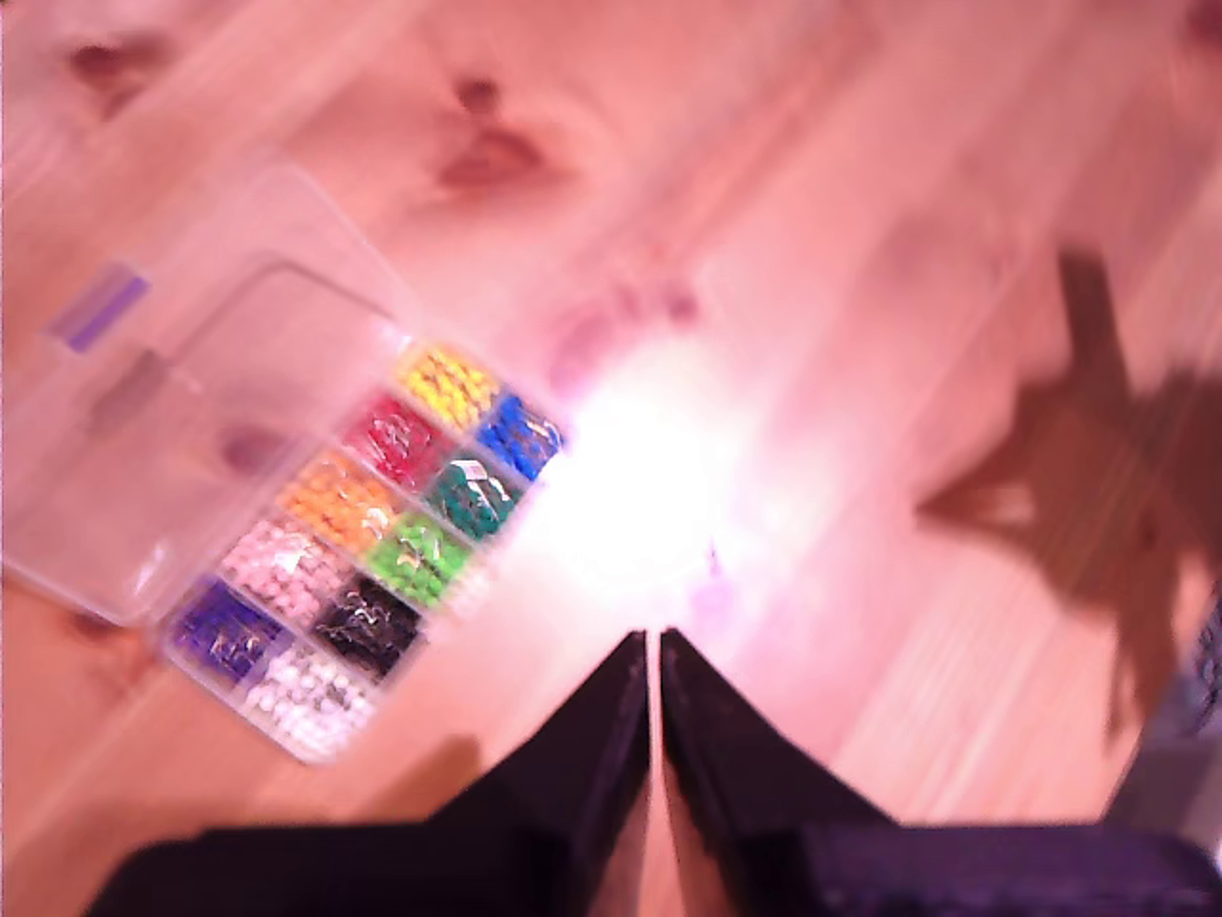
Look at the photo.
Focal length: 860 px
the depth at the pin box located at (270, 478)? That's 26.6cm.
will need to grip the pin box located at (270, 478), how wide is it That'd be about 15.7cm.
